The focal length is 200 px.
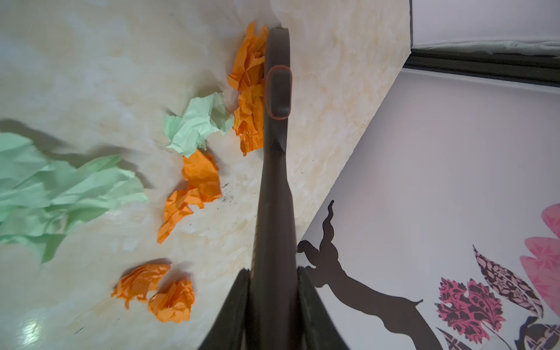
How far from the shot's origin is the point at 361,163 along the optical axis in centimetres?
48.9

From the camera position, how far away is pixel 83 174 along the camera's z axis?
0.141 m

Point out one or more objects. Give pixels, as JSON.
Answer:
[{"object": "brush", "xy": [274, 181]}]

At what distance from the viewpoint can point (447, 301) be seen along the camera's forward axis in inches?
13.25

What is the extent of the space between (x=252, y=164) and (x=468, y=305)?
416mm

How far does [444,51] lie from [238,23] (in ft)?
1.615

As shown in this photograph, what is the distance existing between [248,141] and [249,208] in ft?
0.371

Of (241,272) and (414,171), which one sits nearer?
(241,272)

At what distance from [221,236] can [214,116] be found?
155mm

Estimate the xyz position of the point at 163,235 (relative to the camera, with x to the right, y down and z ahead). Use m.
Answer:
(-0.107, 0.064, 0.193)

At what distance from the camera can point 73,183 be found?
13.9cm

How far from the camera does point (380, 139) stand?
1.573ft

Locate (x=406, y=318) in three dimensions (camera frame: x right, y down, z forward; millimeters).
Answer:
(247, 261, 360)

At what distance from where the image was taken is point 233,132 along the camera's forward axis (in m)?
0.212

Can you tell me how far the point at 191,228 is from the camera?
8.94 inches

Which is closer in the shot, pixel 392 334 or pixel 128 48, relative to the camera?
pixel 128 48

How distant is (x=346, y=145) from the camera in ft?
1.326
